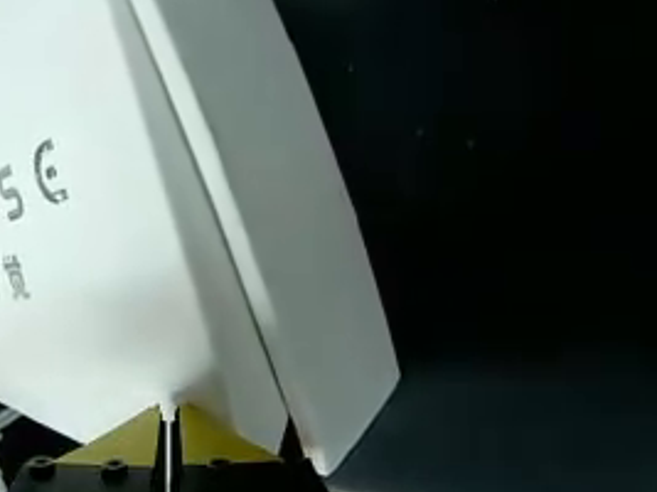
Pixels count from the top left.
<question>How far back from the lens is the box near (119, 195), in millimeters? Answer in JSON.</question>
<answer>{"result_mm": 93}</answer>
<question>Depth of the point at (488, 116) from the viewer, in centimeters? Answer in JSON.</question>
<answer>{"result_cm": 10}</answer>
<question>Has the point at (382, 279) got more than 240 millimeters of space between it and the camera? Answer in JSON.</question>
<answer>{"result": false}</answer>
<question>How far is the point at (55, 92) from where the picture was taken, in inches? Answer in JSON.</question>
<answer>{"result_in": 4}</answer>
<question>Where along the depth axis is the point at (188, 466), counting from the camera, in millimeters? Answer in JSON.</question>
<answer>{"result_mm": 78}</answer>
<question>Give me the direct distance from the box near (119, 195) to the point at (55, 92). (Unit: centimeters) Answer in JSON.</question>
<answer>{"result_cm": 3}</answer>
